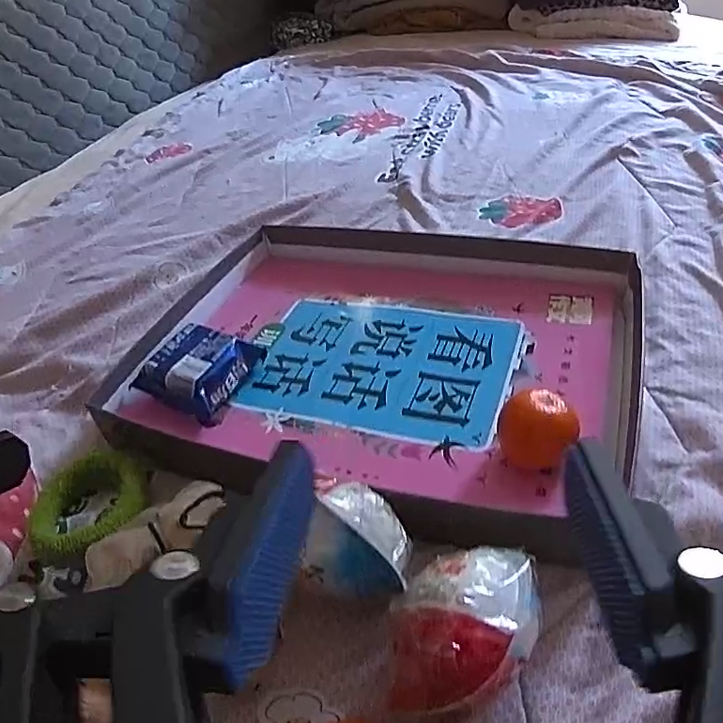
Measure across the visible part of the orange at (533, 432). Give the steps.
Actual size: about 4.2 cm
Edge pixels: (511, 467), (559, 394)
Apparent size = sqrt((559 - 511)^2 + (467 - 394)^2) = 87 px
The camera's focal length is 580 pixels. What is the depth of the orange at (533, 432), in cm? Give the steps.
Distance from the camera = focal length * actual size / apparent size = 580 * 4.2 / 87 = 28.0 cm
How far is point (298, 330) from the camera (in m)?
0.388
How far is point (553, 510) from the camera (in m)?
0.253
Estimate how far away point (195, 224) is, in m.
0.526
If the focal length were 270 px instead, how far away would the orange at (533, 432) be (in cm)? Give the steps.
Distance from the camera = focal length * actual size / apparent size = 270 * 4.2 / 87 = 13.0 cm
